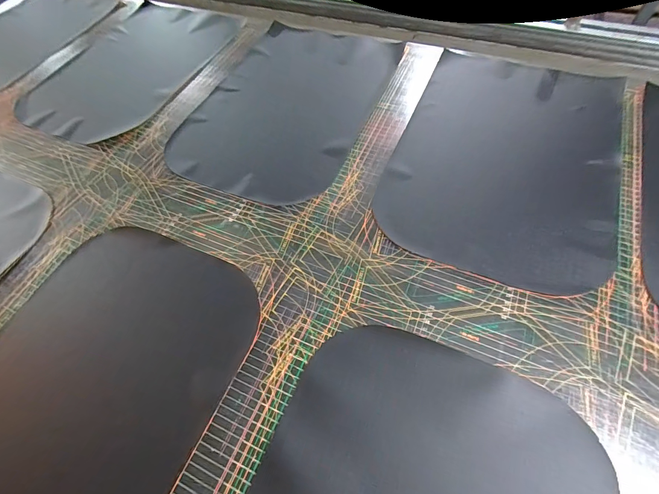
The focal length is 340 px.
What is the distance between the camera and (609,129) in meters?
0.54

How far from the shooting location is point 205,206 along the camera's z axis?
0.52 m

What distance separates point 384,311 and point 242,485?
24.0 cm

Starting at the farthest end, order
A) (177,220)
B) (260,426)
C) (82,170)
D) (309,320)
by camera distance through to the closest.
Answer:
(82,170), (177,220), (309,320), (260,426)

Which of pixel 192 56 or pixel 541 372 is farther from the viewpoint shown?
pixel 192 56

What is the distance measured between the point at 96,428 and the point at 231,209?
32.5 cm

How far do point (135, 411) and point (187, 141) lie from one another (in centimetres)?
42.9

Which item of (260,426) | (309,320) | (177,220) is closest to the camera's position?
(260,426)

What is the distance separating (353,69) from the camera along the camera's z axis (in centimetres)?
70.7

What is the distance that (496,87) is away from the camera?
2.018 ft

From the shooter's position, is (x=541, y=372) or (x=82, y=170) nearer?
(x=541, y=372)

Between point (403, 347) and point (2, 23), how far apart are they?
3.922 ft

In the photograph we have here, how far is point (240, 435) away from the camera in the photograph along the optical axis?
1.208 ft

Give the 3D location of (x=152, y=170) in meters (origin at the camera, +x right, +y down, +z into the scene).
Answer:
(-0.297, -0.129, 0.569)

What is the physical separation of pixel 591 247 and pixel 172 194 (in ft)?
2.00

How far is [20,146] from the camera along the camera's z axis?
0.61 m

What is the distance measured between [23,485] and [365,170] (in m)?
0.58

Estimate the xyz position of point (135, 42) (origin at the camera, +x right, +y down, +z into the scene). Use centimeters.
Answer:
(-43.5, -46.0, 76.0)

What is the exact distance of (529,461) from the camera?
32.6cm

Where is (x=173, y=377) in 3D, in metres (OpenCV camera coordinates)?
(-0.192, 0.161, 0.417)

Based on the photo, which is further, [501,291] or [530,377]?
[501,291]

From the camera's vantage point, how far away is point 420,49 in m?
0.68

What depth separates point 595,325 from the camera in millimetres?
396
